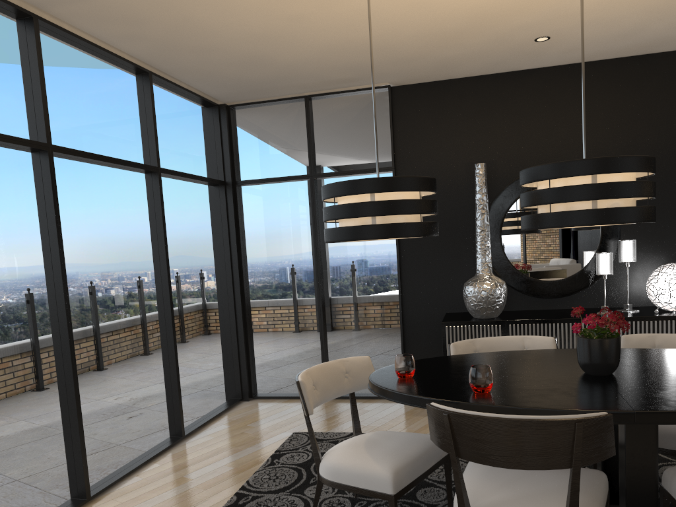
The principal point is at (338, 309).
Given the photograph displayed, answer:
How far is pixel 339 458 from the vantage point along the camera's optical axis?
2696 mm

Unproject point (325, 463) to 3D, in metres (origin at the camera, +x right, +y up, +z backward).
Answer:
(-0.06, -0.72, -2.73)

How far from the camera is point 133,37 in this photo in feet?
11.6

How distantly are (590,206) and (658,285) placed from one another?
2294 millimetres

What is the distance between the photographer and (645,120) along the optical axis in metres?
4.57

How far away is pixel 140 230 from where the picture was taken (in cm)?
408

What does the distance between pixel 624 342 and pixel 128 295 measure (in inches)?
122

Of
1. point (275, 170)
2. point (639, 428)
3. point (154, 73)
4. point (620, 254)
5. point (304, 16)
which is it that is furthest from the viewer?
point (275, 170)

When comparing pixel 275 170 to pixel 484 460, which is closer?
pixel 484 460

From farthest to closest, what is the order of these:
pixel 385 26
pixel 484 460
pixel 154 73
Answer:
1. pixel 154 73
2. pixel 385 26
3. pixel 484 460

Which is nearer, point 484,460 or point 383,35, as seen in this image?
point 484,460

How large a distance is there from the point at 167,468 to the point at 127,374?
0.68 metres

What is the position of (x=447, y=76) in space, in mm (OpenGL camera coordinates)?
(903, 1921, -4815)

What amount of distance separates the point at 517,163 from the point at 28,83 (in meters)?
3.58

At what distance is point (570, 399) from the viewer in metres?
2.21

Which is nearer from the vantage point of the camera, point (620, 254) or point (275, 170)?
point (620, 254)

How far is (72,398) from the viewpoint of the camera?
10.9 feet

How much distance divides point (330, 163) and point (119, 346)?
2473 mm

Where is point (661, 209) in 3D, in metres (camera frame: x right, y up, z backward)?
(2.57, 0.79, -4.62)

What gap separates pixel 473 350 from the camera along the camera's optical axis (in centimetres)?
342

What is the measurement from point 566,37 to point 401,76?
1.26m

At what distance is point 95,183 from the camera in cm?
364

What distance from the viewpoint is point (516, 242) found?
4886mm
